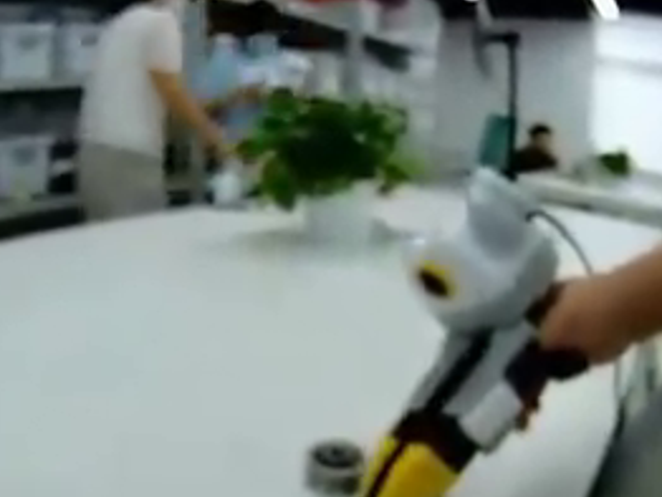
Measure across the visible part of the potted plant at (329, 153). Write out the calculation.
Real span ≈ 27.6 cm
Endpoints: (266, 107), (380, 191)
Span in pixels = sqrt((380 - 266)^2 + (191 - 107)^2) = 142 px
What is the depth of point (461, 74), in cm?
466.5
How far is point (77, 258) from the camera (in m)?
0.95
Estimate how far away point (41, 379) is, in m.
0.49
